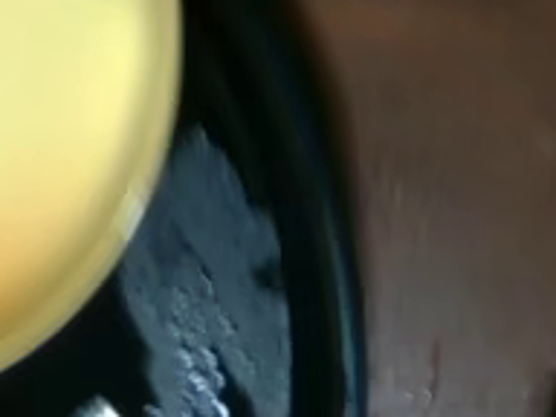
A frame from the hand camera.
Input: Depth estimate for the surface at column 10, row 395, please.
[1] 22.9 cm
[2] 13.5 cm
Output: 1
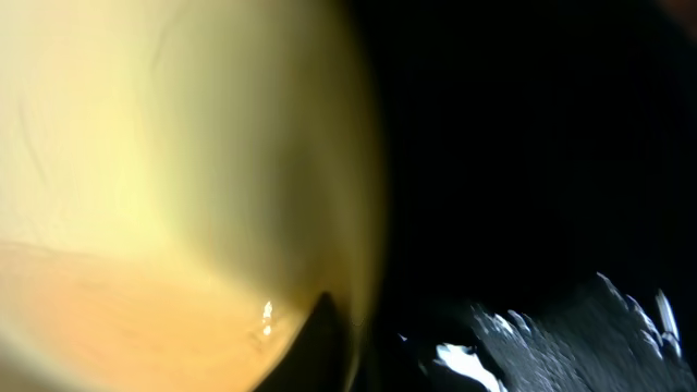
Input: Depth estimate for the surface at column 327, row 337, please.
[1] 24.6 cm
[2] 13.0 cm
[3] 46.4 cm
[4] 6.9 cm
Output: 4
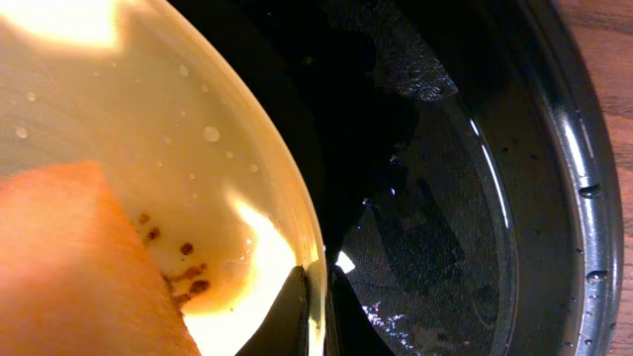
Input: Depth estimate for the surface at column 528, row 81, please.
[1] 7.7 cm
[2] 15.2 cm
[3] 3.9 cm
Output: 1
